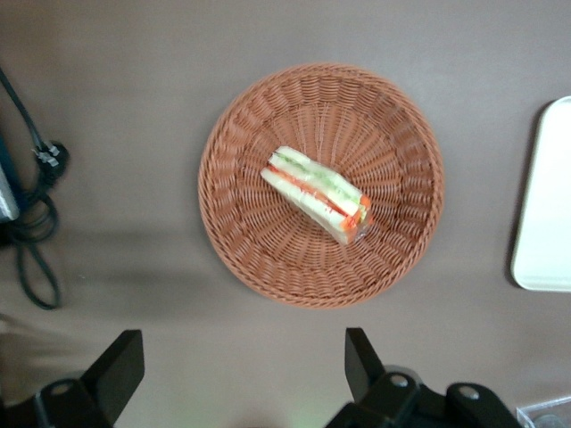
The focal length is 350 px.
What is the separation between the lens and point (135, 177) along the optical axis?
45.9 centimetres

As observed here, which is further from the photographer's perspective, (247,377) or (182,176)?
(247,377)

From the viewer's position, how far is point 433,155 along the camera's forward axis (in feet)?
1.34

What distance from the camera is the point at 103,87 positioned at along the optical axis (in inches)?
17.14

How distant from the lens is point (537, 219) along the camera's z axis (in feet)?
1.57

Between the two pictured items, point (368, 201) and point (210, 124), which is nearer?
point (368, 201)

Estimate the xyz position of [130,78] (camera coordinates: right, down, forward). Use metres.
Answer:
(-0.198, -0.177, 0.434)

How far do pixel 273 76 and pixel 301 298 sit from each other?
0.874 feet

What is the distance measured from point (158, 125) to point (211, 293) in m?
0.24

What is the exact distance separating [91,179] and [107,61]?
5.96 inches

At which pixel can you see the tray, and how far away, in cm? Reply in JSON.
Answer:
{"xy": [547, 201], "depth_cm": 47.5}

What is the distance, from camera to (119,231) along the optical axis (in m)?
0.47

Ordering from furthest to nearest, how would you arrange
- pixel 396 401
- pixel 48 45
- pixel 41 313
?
pixel 41 313
pixel 48 45
pixel 396 401

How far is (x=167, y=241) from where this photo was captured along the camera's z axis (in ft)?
1.57

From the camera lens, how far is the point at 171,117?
0.45m

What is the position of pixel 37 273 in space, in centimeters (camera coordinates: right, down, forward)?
(-34.9, 7.6, 48.0)

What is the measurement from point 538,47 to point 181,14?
0.45m

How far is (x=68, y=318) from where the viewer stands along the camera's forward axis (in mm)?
497
